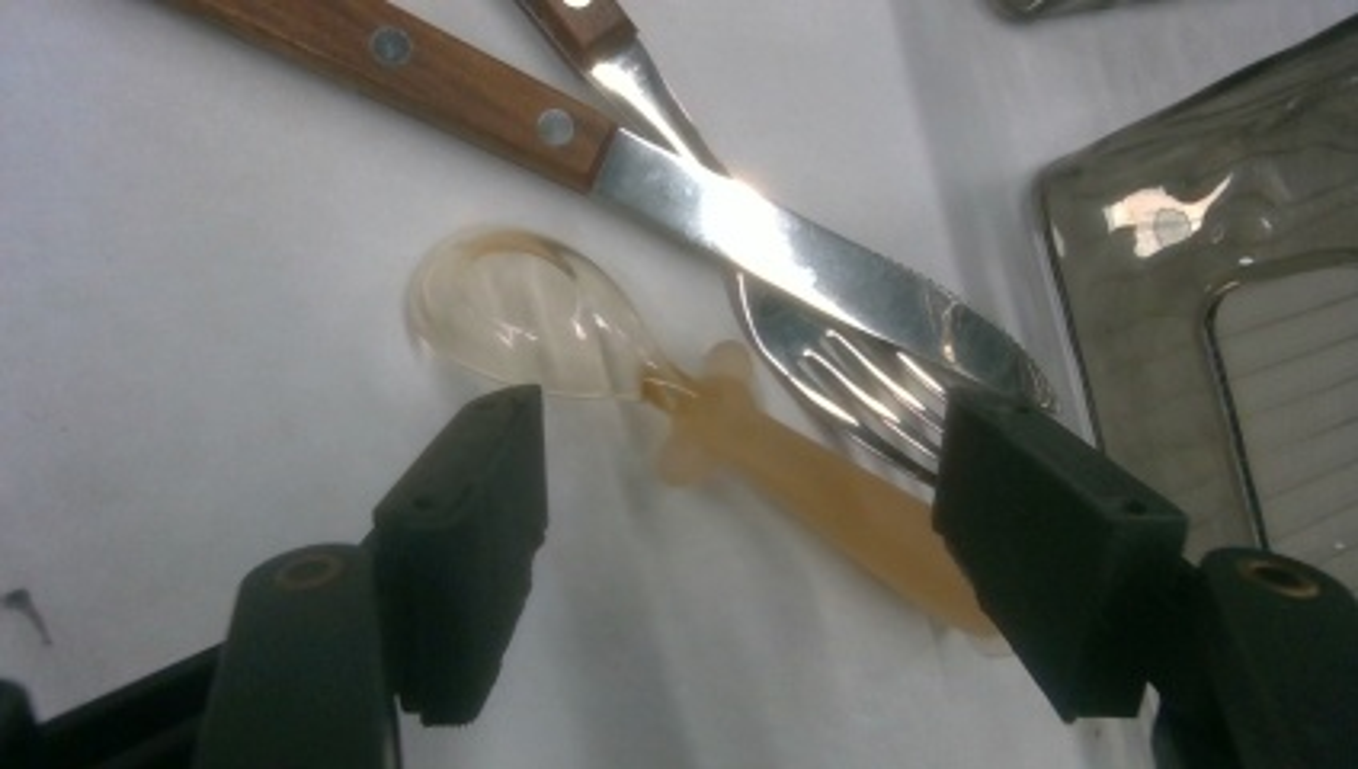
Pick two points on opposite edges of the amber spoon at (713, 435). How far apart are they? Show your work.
Actual span ≈ 2.5 cm
Opposite edges: (688, 482), (752, 367)
Span in pixels = √((752 − 688)² + (482 − 367)²) = 132 px
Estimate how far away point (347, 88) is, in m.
0.116
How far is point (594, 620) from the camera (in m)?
0.124
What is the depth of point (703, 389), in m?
0.118
